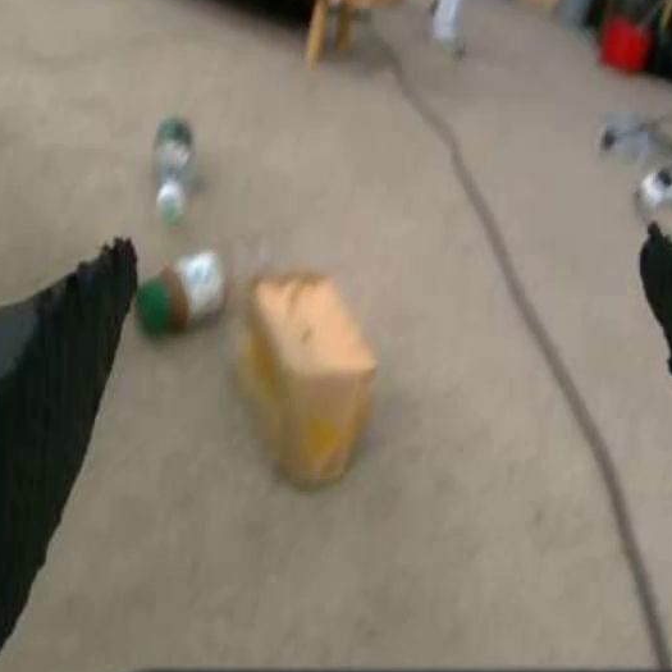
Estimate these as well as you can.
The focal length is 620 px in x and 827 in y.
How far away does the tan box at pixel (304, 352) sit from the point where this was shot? ~0.549 m.
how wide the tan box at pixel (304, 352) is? ~0.118 m.
